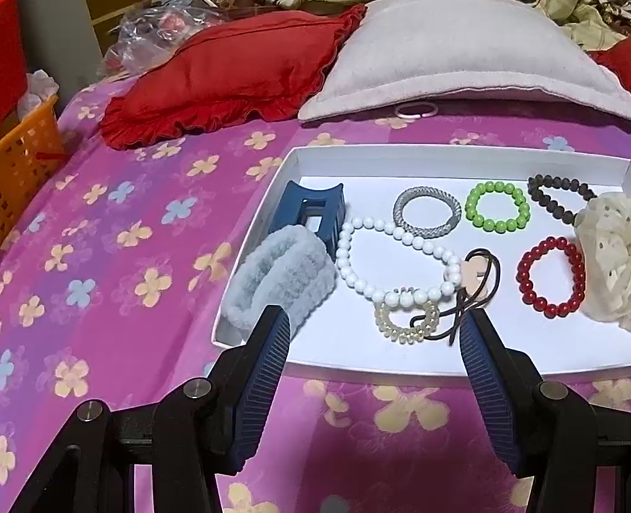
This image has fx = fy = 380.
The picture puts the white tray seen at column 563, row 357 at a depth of 20.2 centimetres.
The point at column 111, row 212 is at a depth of 39.6 centimetres.
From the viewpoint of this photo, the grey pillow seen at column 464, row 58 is 36.6 centimetres away.
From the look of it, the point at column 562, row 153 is 28.6 centimetres from the camera.
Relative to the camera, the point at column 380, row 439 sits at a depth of 19.8 centimetres.
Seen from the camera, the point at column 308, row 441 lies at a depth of 20.5 centimetres.
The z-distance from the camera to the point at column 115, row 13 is 102.7 centimetres.
